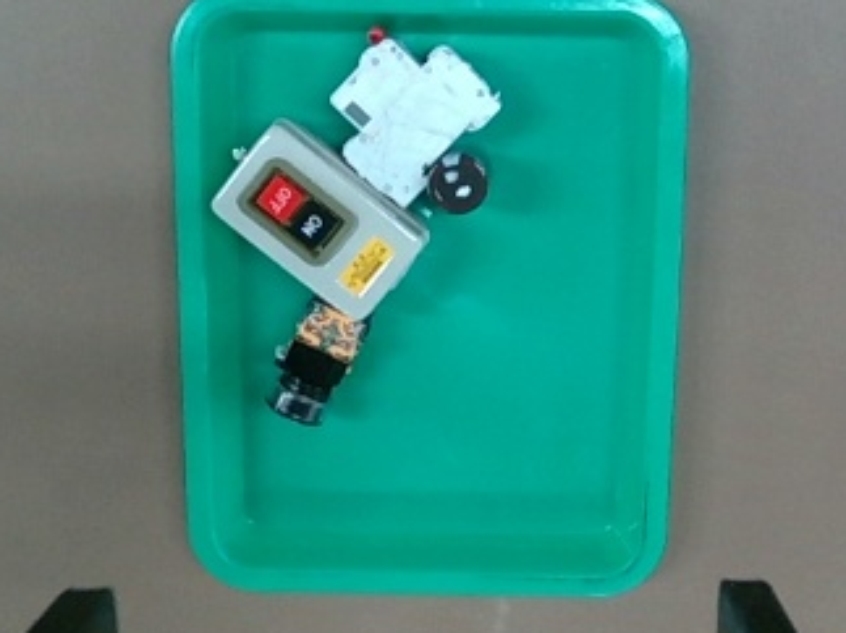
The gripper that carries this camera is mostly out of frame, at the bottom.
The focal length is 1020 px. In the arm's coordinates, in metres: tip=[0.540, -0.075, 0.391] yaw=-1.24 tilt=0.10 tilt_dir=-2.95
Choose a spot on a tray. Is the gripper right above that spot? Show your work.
Tray: pixel (488, 456)
Going straight down, the gripper lands at: (476, 215)
Error right in the image ≈ 0.003 m
Error up in the image ≈ -0.149 m
Image right, in the arm's axes = (cos(yaw), sin(yaw)) = (cos(-1.24), sin(-1.24)) = (0.325, -0.946)
Image up, in the arm's axes = (-sin(yaw), cos(yaw)) = (0.946, 0.325)
Move = error right × image right + error up × image up = 0.003 × (0.325, -0.946) + (-0.149) × (0.946, 0.325) = (-0.140, -0.051) m
Goal = tip + move = (0.540, -0.075) + (-0.140, -0.051) = (0.400, -0.126) m
Distance to move = √((-0.140)² + (-0.051)²) = 0.149 m
Lined up (within 0.02 m)? 0.149 ≥ 0.02, so no
